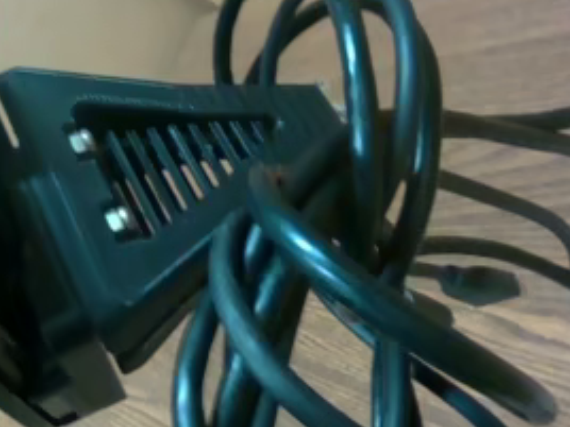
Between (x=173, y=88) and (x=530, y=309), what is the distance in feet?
1.12

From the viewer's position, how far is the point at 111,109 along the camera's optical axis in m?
0.15

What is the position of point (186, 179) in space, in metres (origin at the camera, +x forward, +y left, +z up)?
(0.155, 0.023, 0.008)

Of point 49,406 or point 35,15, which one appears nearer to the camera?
point 49,406

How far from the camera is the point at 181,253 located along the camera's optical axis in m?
0.14

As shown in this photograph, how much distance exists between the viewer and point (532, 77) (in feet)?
1.79

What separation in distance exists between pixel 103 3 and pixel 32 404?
0.94 m

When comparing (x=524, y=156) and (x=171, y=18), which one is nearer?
(x=524, y=156)

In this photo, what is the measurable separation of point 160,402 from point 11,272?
0.56 metres

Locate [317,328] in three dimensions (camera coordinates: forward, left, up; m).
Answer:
(0.559, -0.023, -0.091)

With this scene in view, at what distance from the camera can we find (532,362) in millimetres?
428

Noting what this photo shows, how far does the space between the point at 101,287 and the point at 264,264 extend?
35 mm

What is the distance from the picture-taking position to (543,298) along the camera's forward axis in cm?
44.6

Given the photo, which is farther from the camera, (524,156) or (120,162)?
(524,156)

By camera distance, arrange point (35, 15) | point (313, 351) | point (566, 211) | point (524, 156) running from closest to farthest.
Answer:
point (566, 211)
point (524, 156)
point (313, 351)
point (35, 15)

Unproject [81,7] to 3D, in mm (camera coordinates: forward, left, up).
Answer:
(972, 293, 299)

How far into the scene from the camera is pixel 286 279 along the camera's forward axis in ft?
0.36

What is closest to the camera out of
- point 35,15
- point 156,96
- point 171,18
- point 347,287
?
point 347,287

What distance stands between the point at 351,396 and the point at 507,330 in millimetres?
115

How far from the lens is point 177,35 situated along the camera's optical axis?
3.495 feet

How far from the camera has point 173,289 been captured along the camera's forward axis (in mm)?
138

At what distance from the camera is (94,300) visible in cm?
12.6

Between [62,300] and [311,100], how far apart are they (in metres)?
0.08
